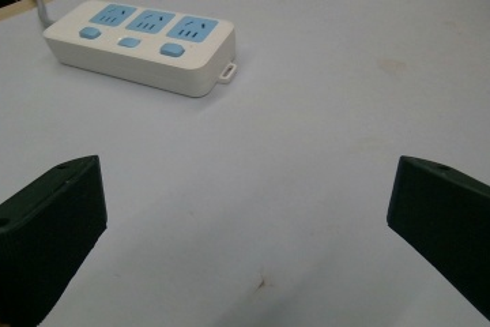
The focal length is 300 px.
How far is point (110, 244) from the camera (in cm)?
16.8
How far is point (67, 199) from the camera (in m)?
0.074
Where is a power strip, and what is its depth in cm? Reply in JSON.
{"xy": [165, 51], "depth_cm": 22.2}
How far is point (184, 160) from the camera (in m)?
0.199
